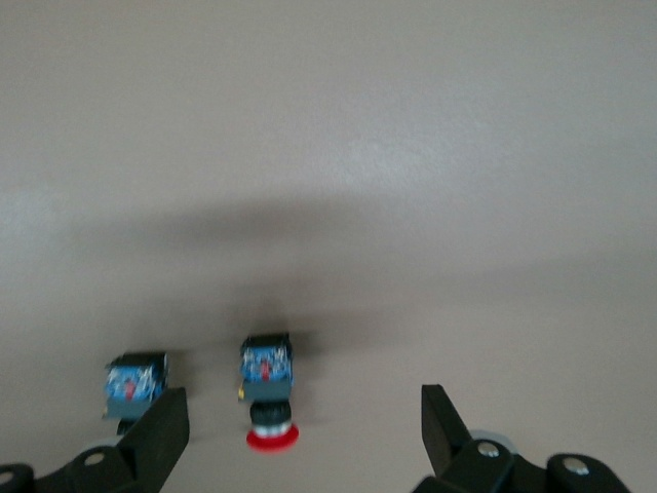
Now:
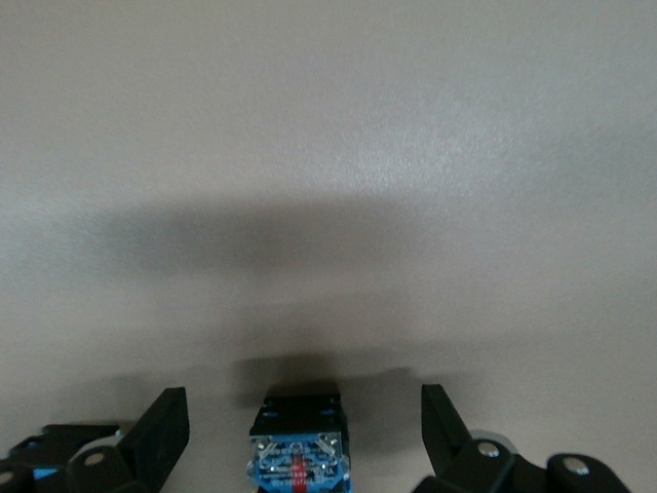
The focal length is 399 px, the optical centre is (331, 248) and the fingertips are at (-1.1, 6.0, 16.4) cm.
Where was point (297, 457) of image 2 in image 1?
[263, 361]
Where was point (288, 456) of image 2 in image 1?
[262, 361]
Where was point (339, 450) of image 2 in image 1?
[288, 358]
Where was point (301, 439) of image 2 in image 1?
[266, 351]
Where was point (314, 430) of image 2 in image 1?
[272, 346]
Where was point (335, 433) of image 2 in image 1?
[282, 347]
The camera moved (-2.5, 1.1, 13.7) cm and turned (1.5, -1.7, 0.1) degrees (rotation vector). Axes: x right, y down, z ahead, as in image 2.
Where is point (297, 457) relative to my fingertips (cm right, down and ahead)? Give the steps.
Match in image 1: (263, 361)
Lens distortion: small
With the camera's turn undone = (263, 361) rotated by (-1.5, 1.7, -0.1) degrees = (275, 372)
Parallax in y = 372 − 457 = -85 px
Pixels from centre = 372 − 248 = 124 px
Depth = (focal length × move down − pixels from centre × move ahead) ÷ parallax = (399 × 1.1 − 124 × 13.7) ÷ (-85) = (438.9 − 1698.8) ÷ (-85) = -1259.9 ÷ (-85) = 14.8 cm
Right of the camera = (x − centre x) × depth ÷ focal length = (297 − 331) × 14.8 ÷ 399 = -1.3 cm
Down from the camera = (y − centre y) × depth ÷ focal length = (457 − 248) × 14.8 ÷ 399 = 7.8 cm
From the fingertips = (right, down, depth) − fingertips = (-1.3, 7.8, 14.8) − (-1.1, 6.0, 16.4) = (-0.2, 1.8, -1.6) cm
Is that point where the fingertips would close? maybe
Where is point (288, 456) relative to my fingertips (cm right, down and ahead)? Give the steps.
Match in image 1: (262, 361)
Lens distortion: small
With the camera's turn undone = (262, 361) rotated by (-1.5, 1.7, -0.1) degrees = (274, 372)
Parallax in y = 372 − 456 = -84 px
Pixels from centre = 372 − 248 = 124 px
Depth = (focal length × move down − pixels from centre × move ahead) ÷ parallax = (399 × 1.1 − 124 × 13.7) ÷ (-84) = (438.9 − 1698.8) ÷ (-84) = -1259.9 ÷ (-84) = 15.0 cm
Right of the camera = (x − centre x) × depth ÷ focal length = (288 − 331) × 15.0 ÷ 399 = -1.6 cm
Down from the camera = (y − centre y) × depth ÷ focal length = (456 − 248) × 15.0 ÷ 399 = 7.8 cm
From the fingertips = (right, down, depth) − fingertips = (-1.6, 7.8, 15.0) − (-1.1, 6.0, 16.4) = (-0.5, 1.8, -1.4) cm
Is that point where the fingertips would close? maybe
